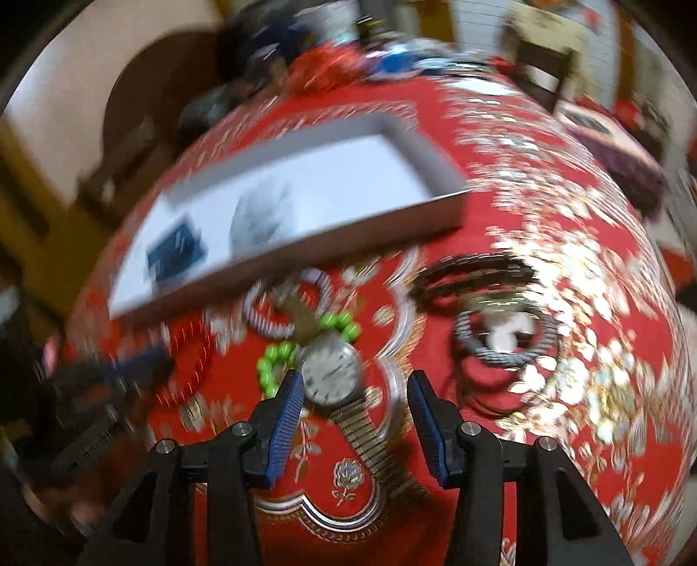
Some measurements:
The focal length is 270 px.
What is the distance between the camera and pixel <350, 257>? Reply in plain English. Maybe 7.7 in.
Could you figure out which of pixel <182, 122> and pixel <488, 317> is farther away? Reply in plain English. Probably pixel <182, 122>.
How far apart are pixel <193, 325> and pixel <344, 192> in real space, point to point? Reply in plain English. roughly 7.1 in
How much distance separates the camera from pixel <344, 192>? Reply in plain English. Approximately 9.4 in.
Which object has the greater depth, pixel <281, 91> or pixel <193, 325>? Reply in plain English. Pixel <281, 91>, I'd say.
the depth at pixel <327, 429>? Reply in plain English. Somewhere near 5.4 in.
